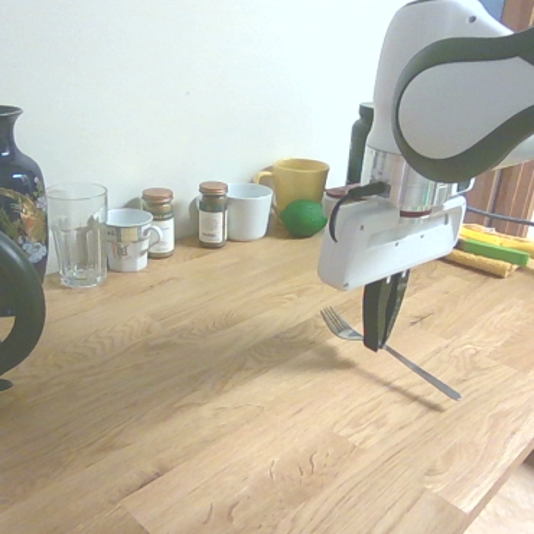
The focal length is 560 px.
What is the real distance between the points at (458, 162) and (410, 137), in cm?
3.8
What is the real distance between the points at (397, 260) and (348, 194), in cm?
10.6
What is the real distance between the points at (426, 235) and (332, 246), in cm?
13.0
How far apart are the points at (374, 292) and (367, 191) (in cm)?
12.4
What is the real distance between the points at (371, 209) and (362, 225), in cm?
1.8
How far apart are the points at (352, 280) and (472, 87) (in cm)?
21.4
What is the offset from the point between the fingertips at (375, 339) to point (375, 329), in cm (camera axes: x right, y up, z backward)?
-0.4, 1.3, 2.0
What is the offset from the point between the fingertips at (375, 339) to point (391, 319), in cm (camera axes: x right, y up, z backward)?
1.4, 2.4, 1.6
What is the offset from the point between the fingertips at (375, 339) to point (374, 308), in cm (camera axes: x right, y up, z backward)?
-0.9, 3.8, 3.1
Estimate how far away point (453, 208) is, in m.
0.609
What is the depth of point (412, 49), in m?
0.482
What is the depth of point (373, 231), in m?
0.533
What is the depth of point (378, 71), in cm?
51.7
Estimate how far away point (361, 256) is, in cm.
53.1
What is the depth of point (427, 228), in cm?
59.1
